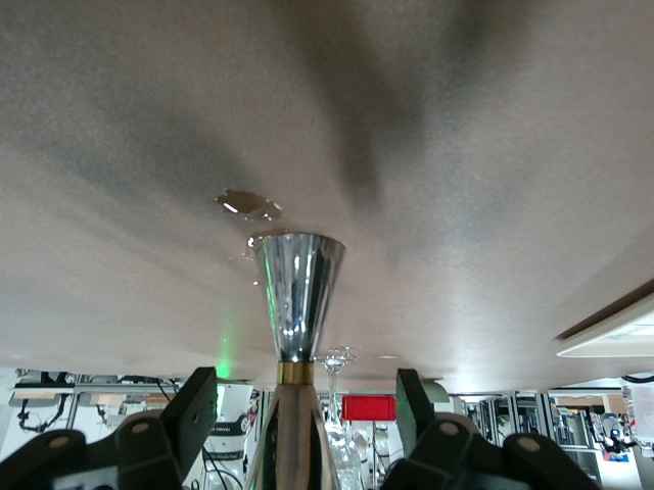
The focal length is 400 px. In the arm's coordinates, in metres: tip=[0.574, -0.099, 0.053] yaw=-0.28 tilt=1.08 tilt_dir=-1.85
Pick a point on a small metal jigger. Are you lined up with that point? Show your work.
Small metal jigger: pixel (298, 262)
Going straight down, the gripper lands at: (305, 359)
Gap right in the image: about -0.002 m
Gap up in the image: about 0.024 m
Image right, in the arm's axes = (cos(yaw), sin(yaw)) = (cos(-0.28), sin(-0.28)) = (0.961, -0.276)
Image up, in the arm's axes = (-sin(yaw), cos(yaw)) = (0.276, 0.961)
Move = gap right * image right + gap up * image up = -0.002 * (0.961, -0.276) + 0.024 * (0.276, 0.961) = (0.005, 0.024) m
Goal = tip + move = (0.574, -0.099) + (0.005, 0.024) = (0.579, -0.075) m
Length of the move = sqrt(0.005^2 + 0.024^2) = 0.025 m
Lined up (within 0.02 m)? 0.025 >= 0.02, so no
